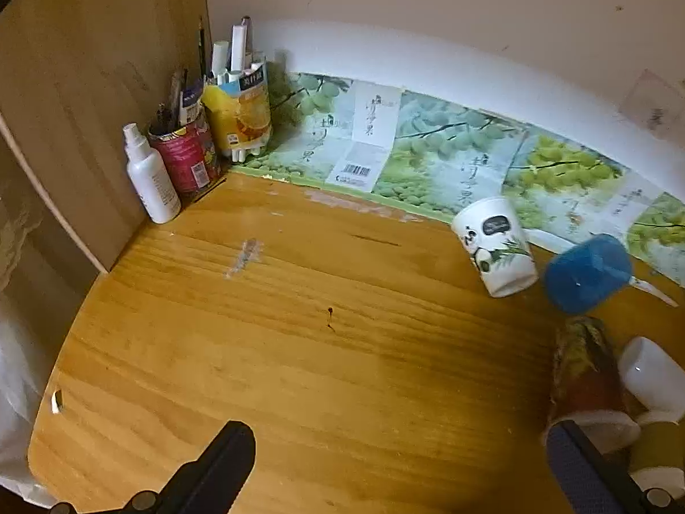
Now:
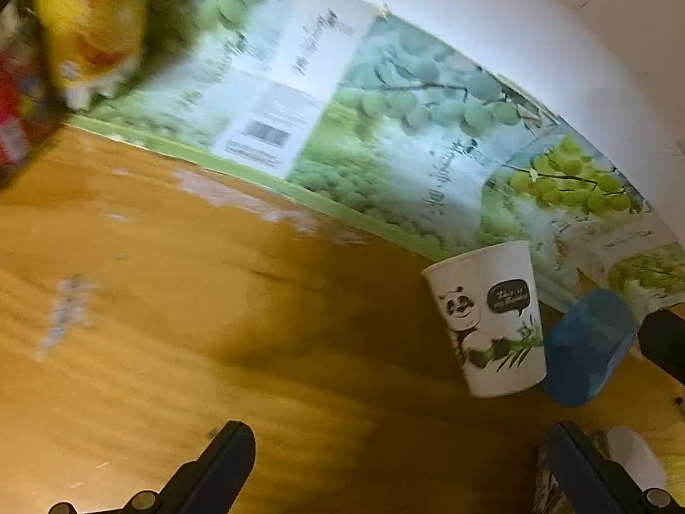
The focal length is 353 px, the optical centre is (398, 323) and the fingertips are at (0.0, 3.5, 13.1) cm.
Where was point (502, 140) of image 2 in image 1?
[501, 149]
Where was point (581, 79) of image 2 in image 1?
[524, 90]
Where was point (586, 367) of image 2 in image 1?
[575, 276]
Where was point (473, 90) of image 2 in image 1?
[470, 122]
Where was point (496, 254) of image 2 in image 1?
[485, 203]
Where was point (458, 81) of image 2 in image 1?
[459, 120]
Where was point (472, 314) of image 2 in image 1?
[476, 239]
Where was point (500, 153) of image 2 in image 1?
[505, 158]
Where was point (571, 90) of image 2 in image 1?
[525, 102]
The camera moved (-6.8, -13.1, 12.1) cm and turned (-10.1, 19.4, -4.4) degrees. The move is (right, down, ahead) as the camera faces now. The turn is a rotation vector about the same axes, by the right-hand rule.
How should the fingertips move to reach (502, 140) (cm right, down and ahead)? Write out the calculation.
In image 1: (501, 149)
Lens distortion: too large to triangulate
Depth by eye ≈ 25.6 cm
Right of the camera ≈ 8.6 cm
Down from the camera ≈ -15.2 cm
Offset = (right, down, depth) - fingertips = (8.6, -15.2, 25.6) - (0.0, 3.5, 13.1) = (8.6, -18.7, 12.5) cm
Between the fingers? no
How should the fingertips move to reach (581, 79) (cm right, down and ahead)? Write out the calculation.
In image 1: (524, 90)
Lens distortion: significant, but it mostly cancels in the depth
Without the rotation = (524, 90) rotated by (10.1, -19.4, 4.4) degrees = (428, 17)
Disparity in x = 428 - 581 = -153 px
Pixels from centre = 428 - 398 = 30 px
Depth = (focal length × move right - pixels from centre × move ahead) / disparity = (353 × (-6.8) - 30 × 12.1) / (-153) = (-2400.4 - 363) / (-153) = -2763.4 / (-153) = 18.1 cm
Right of the camera ≈ 13.0 cm
Down from the camera ≈ -17.4 cm
Offset = (right, down, depth) - fingertips = (13.0, -17.4, 18.1) - (0.0, 3.5, 13.1) = (13.0, -20.9, 5.0) cm
Between the fingers? no
